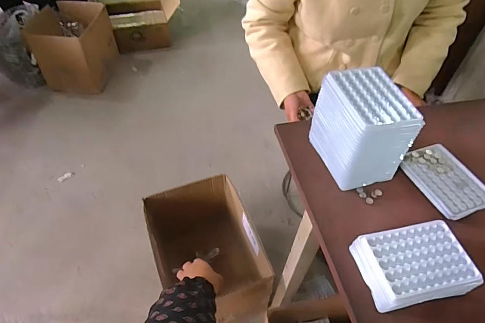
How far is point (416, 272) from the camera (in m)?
0.41
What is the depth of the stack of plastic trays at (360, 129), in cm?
49.9
